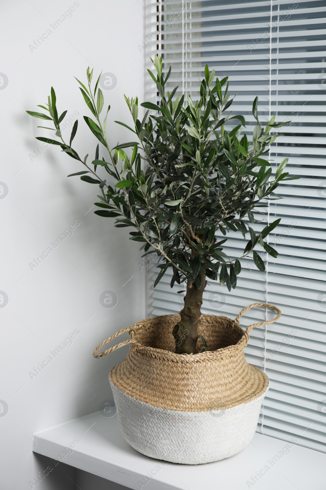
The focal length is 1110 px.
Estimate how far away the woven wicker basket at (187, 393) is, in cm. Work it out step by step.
Edges: (126, 440), (280, 311)
Actual span ≈ 36.6 cm
Apparent span = sqrt((280 - 126)^2 + (440 - 311)^2) = 201 px
Distance = focal length * actual span / apparent span = 1110 * 36.6 / 201 = 202.1 cm
